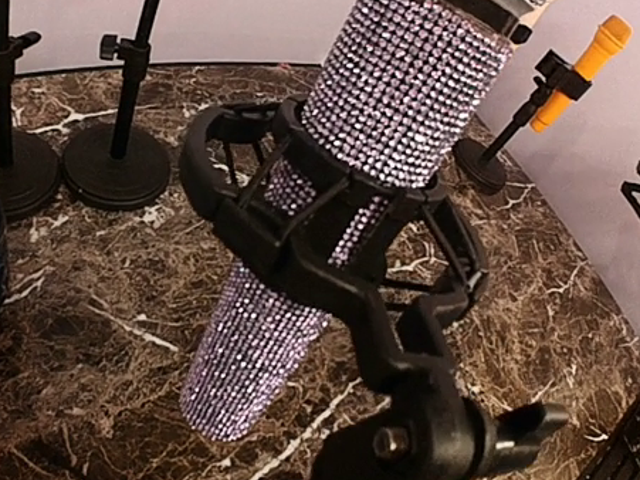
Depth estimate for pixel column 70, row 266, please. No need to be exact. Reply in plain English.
The distance from the camera to pixel column 70, row 266 is 15 inches.
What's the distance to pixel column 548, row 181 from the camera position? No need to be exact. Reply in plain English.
The distance between the lens and pixel column 548, row 181 is 36 inches.
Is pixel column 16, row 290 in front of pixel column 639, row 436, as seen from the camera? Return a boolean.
true
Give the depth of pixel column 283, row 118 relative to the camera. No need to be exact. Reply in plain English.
From the lens, pixel column 283, row 118 is about 5 inches away.
